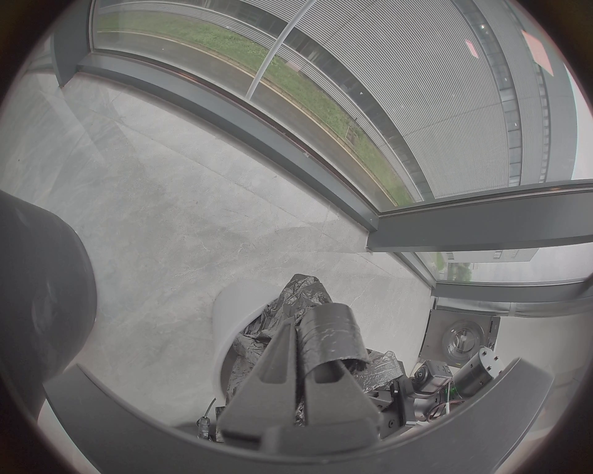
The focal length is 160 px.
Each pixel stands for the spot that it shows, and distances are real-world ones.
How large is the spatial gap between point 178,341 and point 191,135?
1.663 feet

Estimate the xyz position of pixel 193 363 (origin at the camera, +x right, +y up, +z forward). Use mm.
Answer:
(-263, -321, 294)

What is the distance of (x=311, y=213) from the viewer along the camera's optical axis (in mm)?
501

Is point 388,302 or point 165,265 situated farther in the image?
point 388,302

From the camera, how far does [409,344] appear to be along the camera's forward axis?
1.018 m

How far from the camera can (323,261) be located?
52.0cm

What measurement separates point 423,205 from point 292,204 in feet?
1.400

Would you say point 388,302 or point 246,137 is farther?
point 388,302

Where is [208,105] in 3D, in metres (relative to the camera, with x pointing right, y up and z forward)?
(-0.217, 0.322, 0.292)

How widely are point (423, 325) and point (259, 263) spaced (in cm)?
178.7

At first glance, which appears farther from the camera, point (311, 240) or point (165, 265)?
point (311, 240)

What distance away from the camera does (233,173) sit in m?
0.376

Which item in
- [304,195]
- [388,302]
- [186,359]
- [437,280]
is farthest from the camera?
[437,280]

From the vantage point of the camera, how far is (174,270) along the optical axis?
0.981ft

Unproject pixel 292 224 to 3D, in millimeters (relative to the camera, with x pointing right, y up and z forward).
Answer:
(-14, 34, 462)

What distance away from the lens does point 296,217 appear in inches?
18.56

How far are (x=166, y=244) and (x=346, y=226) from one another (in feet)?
1.832

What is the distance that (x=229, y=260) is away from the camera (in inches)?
14.50

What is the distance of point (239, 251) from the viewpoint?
38.1 cm

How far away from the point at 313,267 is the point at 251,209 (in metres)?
0.256

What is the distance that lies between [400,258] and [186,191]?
3.344ft

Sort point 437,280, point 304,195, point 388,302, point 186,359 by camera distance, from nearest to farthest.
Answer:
point 186,359, point 304,195, point 388,302, point 437,280

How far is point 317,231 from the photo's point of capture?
51.1 cm
